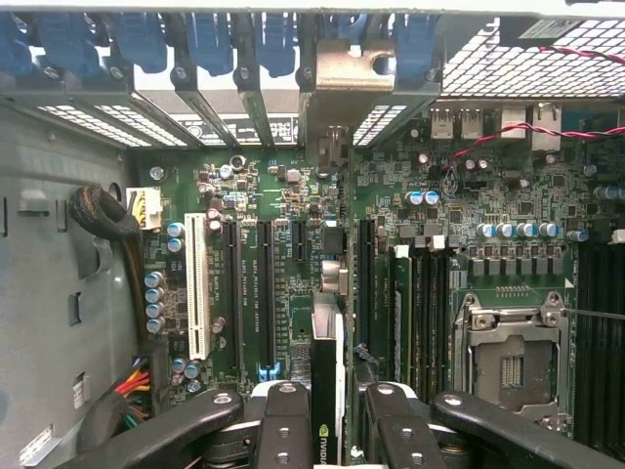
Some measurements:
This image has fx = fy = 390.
From the lens, the bare processor socket at (509, 362) is about 24.5 cm away.
Between the surface at (94, 24) and the green motherboard at (292, 209), the greater distance from the camera belongs to the green motherboard at (292, 209).
Along the camera's viewing axis, the pale metal bracket at (347, 63) is 11.8 cm out.
